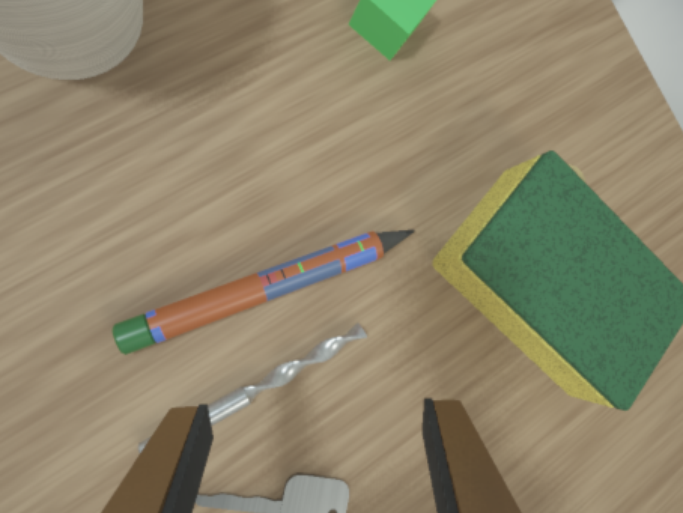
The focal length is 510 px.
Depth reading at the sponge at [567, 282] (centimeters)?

20.4

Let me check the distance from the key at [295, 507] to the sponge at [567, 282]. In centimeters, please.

14.1

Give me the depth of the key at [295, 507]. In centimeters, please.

20.3

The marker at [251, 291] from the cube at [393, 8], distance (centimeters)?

12.8

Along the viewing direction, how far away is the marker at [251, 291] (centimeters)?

19.7

